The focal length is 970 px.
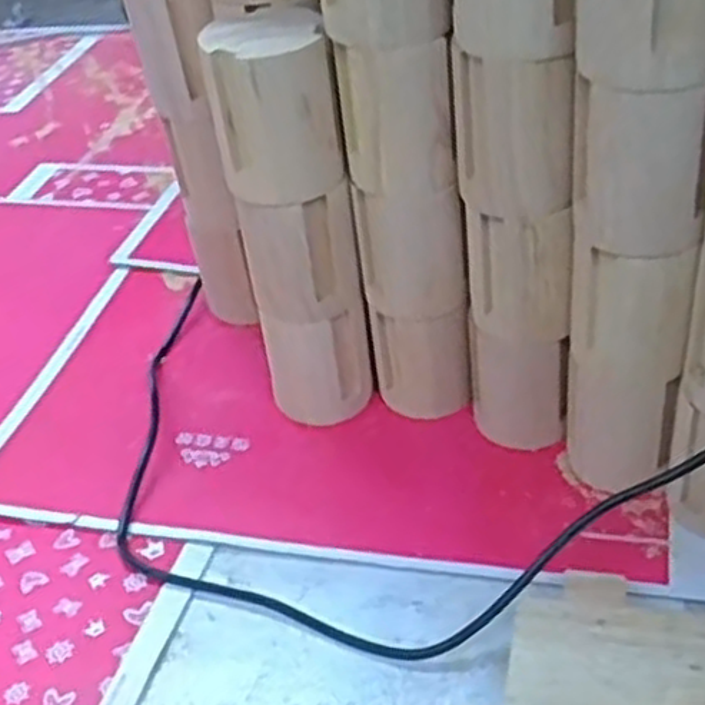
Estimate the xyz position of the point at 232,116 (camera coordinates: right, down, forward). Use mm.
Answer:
(-73, -145, 611)

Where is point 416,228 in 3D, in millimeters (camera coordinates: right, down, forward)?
(43, -81, 638)

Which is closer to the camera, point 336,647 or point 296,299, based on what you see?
point 336,647

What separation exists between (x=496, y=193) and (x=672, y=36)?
0.485 feet

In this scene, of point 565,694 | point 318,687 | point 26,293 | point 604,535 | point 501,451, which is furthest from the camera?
point 26,293

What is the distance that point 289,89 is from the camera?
0.593 m

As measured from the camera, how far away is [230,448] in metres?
0.747

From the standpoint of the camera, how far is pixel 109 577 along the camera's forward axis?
65.3 cm

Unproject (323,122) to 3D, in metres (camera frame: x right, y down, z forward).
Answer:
(-0.017, -0.144, 0.618)

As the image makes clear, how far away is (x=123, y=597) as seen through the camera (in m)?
0.639

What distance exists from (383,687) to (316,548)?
4.72 inches

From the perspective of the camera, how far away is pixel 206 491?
28.03 inches

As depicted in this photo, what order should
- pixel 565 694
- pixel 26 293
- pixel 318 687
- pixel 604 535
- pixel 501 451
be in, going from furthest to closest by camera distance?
1. pixel 26 293
2. pixel 501 451
3. pixel 604 535
4. pixel 318 687
5. pixel 565 694

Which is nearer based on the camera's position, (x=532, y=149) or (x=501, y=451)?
(x=532, y=149)

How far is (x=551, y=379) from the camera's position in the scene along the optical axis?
2.192ft

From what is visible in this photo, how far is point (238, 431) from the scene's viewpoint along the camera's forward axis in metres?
0.768

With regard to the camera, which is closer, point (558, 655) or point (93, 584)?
point (558, 655)

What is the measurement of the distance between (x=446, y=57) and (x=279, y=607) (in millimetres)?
353

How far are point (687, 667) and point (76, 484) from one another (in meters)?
0.453

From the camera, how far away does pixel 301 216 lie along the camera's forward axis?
640 millimetres

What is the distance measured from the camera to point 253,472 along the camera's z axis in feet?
2.371

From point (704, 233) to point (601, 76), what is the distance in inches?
4.14

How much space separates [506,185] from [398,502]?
0.237m
